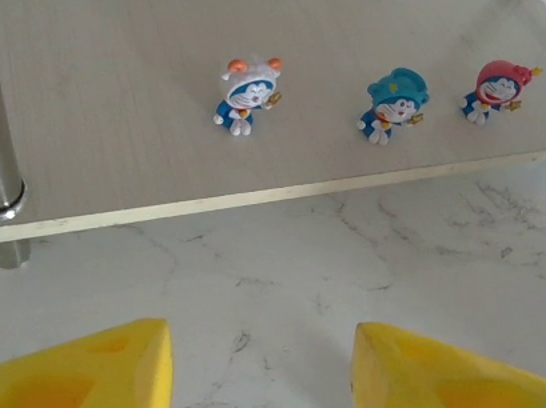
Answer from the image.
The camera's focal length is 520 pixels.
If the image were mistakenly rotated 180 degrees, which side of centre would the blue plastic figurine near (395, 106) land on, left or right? left
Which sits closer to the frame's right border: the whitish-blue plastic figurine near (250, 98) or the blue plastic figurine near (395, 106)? the blue plastic figurine
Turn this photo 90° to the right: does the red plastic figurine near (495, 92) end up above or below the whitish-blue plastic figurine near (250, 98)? below
